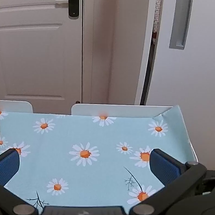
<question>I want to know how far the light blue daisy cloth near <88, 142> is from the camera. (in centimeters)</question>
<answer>46</answer>
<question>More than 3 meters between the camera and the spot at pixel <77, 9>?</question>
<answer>No.</answer>
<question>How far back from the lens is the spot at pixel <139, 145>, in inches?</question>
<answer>18</answer>
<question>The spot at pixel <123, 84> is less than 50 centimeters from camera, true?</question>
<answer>No.</answer>
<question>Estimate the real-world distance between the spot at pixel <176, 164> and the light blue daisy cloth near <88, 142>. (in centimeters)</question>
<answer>37</answer>
